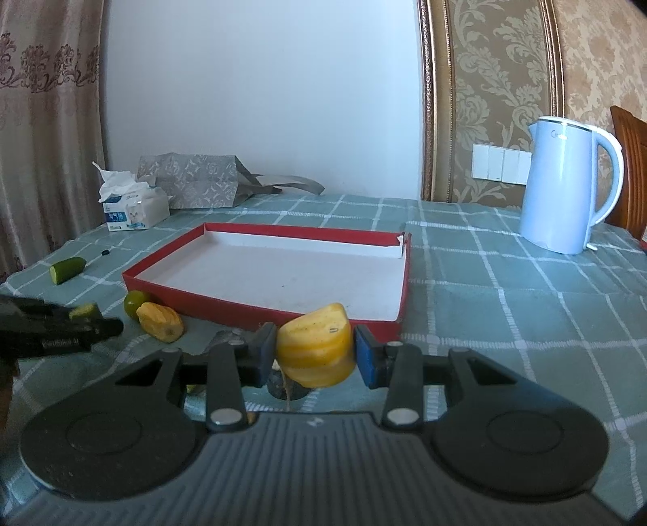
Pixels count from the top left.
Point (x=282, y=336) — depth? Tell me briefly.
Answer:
Close to 12.8 centimeters.
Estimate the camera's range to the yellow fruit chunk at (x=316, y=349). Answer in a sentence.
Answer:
I'd estimate 12.1 centimeters.
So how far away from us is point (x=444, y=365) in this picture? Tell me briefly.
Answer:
Somewhere near 8.3 centimeters.
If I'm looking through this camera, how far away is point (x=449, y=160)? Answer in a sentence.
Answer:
The camera is 67.7 centimeters from point (x=449, y=160).
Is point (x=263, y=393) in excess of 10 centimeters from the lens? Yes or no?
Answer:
Yes
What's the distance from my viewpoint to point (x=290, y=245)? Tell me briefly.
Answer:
Approximately 43.5 centimeters.
